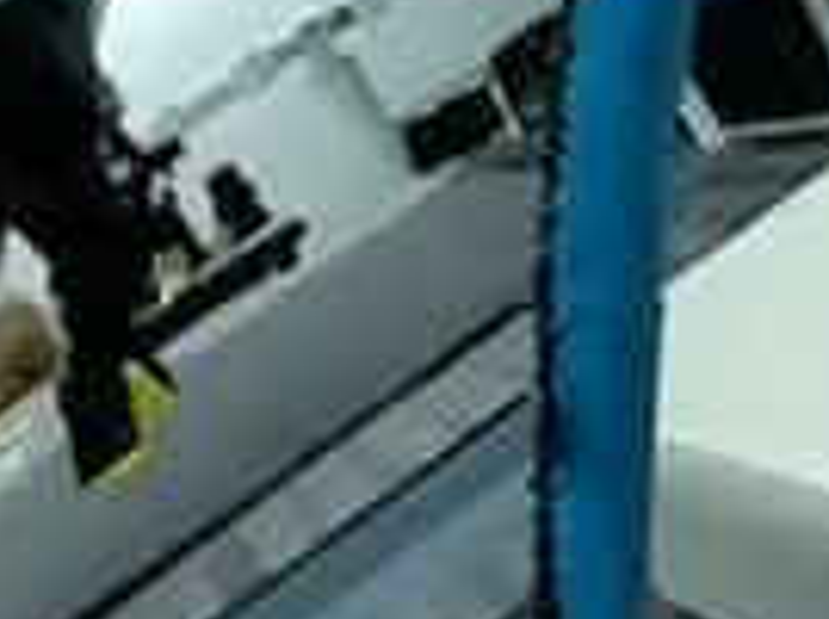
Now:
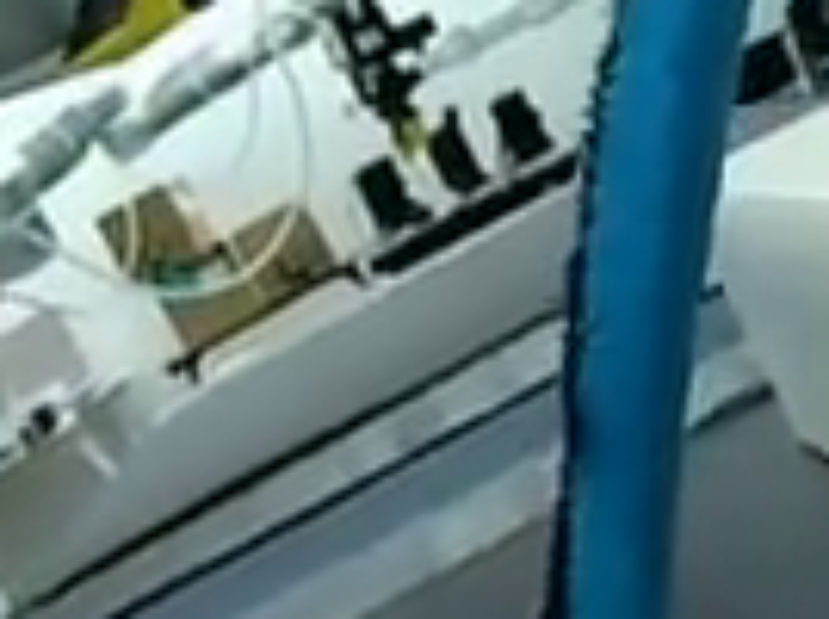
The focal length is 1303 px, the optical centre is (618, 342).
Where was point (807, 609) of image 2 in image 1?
out of view
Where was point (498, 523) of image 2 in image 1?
out of view
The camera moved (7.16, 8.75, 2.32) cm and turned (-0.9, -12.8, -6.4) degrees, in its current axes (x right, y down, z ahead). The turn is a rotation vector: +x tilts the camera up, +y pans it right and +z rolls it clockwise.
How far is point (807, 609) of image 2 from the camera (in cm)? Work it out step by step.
In image 1: out of view, so can't triangulate
Depth ≈ 47.9 cm
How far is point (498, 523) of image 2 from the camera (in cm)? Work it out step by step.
In image 1: out of view, so can't triangulate
Depth ≈ 78.2 cm
